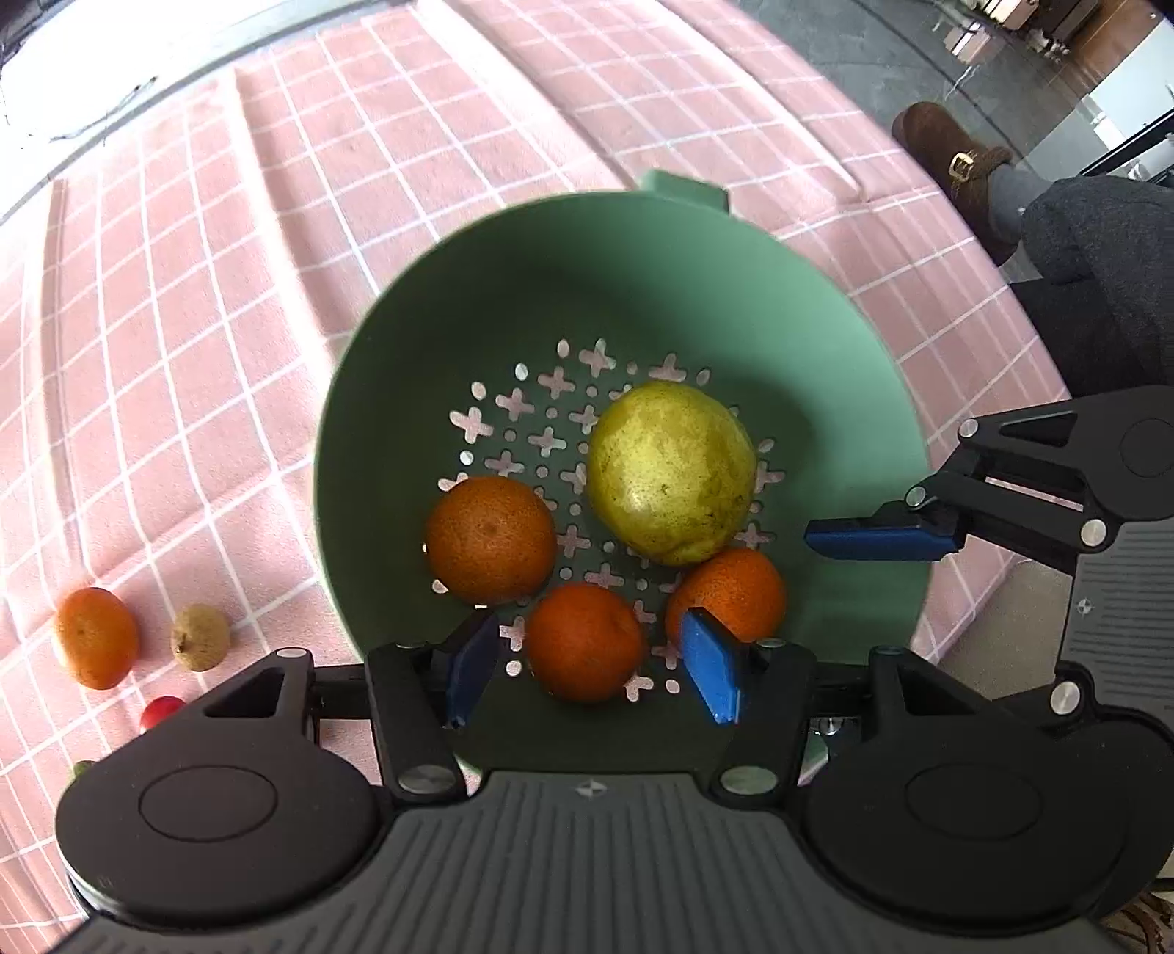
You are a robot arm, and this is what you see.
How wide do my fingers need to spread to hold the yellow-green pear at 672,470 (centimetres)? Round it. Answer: 6 cm.
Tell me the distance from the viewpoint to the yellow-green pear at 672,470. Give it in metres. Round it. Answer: 0.17 m.
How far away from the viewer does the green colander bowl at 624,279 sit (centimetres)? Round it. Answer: 20 cm.
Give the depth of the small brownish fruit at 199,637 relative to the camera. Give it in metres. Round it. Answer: 0.17 m.
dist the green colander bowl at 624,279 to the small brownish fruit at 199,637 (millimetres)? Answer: 217 mm.
